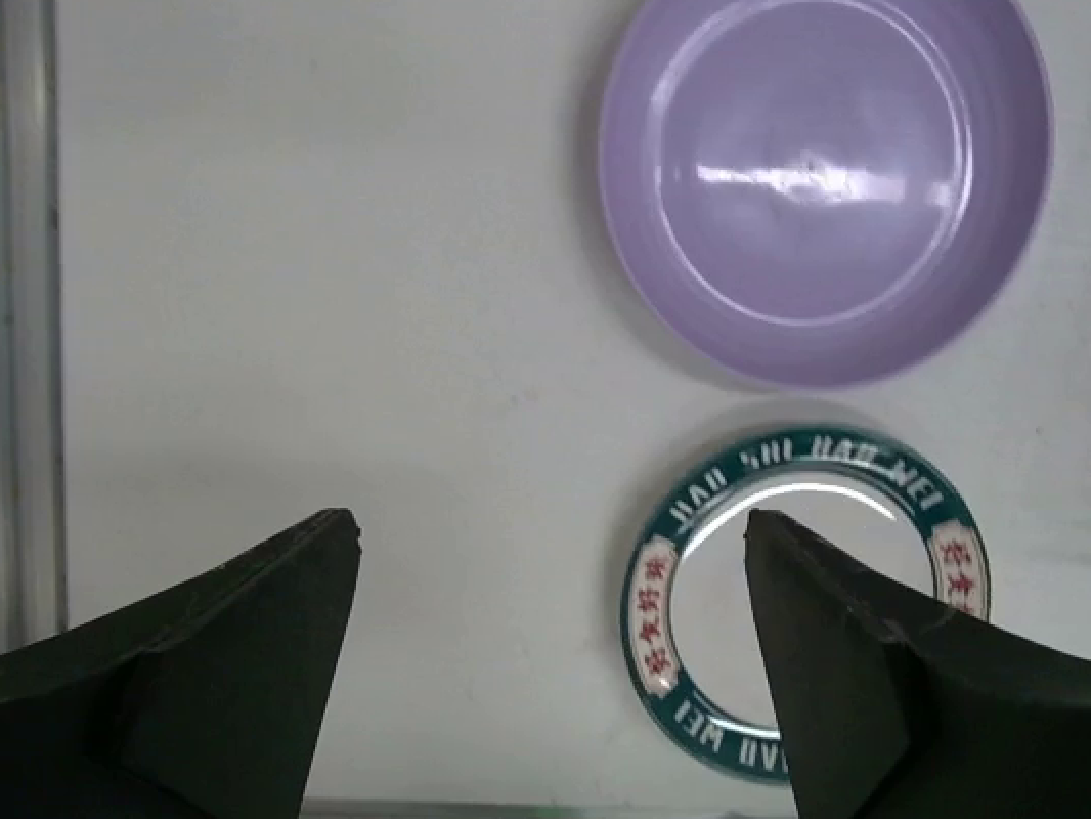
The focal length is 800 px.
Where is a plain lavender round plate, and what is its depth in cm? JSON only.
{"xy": [827, 125], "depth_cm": 35.3}
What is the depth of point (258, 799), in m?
0.106
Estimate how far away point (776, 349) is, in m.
0.361
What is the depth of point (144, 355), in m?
0.350
